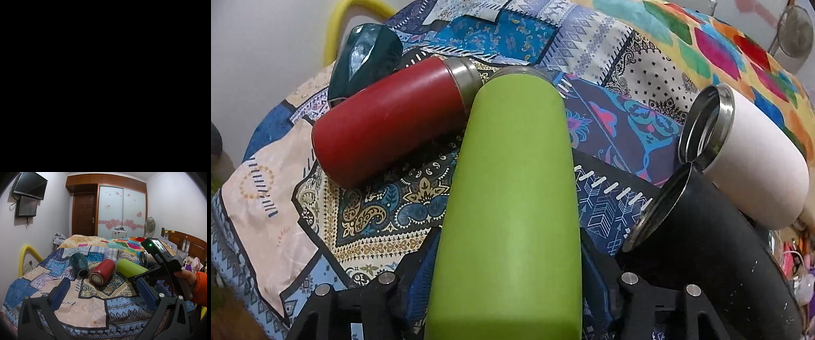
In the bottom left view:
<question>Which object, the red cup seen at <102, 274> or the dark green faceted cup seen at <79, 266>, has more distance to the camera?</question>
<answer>The dark green faceted cup.</answer>
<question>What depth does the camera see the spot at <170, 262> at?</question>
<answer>12 cm.</answer>
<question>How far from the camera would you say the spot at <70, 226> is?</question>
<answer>259 cm.</answer>
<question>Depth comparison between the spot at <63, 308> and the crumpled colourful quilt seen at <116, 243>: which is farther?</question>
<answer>The crumpled colourful quilt seen at <116, 243>.</answer>
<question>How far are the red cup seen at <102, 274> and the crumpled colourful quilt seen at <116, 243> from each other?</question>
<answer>61 cm.</answer>
